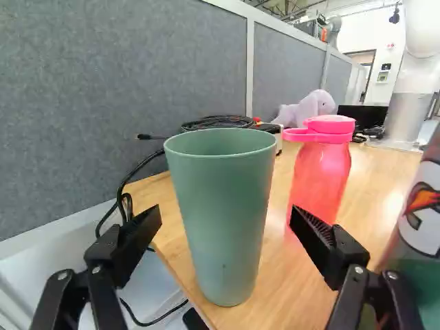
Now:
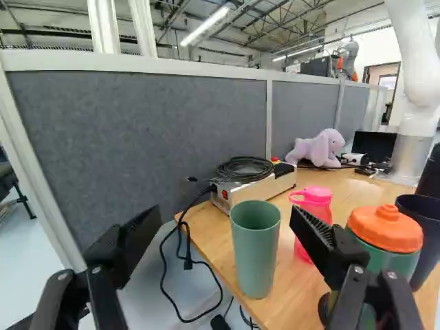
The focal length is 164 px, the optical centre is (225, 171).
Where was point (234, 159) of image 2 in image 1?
[206, 118]
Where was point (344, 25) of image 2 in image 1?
[325, 7]
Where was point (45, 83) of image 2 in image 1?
out of view
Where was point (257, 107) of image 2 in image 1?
[235, 54]
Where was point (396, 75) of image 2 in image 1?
[370, 65]
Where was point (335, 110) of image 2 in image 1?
[319, 80]
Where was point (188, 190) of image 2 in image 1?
[140, 155]
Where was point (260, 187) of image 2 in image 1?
hidden
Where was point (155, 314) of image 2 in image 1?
hidden
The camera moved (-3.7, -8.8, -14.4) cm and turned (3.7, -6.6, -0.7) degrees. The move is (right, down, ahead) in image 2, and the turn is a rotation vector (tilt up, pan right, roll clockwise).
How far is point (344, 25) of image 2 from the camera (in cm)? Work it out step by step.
In image 1: (325, 7)
Lens distortion: too large to triangulate
Depth by eye: about 448.7 cm
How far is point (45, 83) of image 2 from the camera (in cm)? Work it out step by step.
In image 1: out of view, so can't triangulate
Depth by eye: about 34.1 cm
